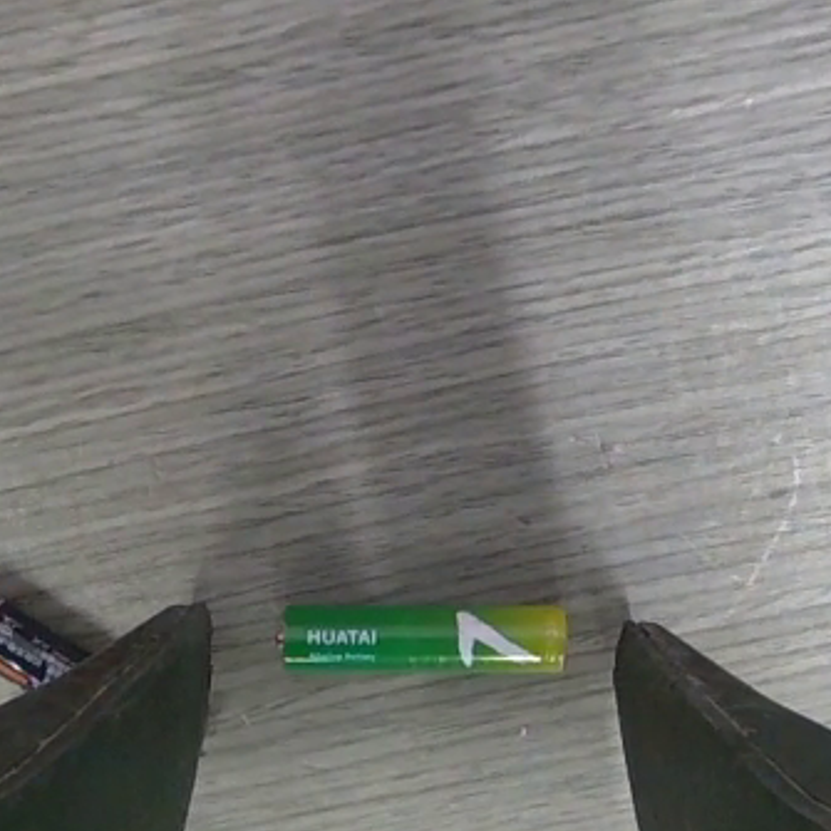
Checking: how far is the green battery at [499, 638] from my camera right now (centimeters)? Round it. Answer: 15 centimeters
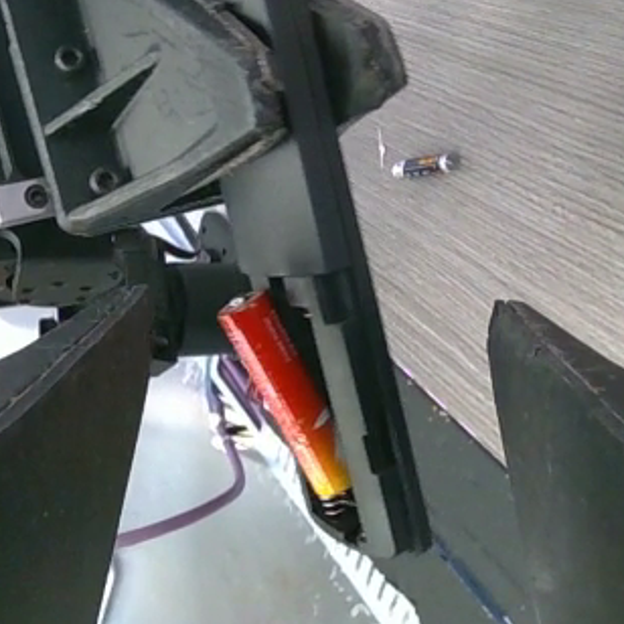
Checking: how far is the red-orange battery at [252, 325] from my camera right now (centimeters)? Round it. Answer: 15 centimeters
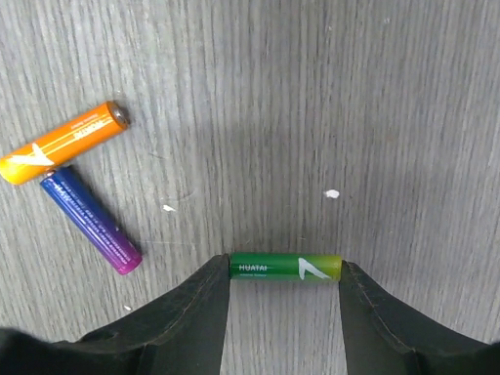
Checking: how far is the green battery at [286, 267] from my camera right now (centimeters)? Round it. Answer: 14 centimeters
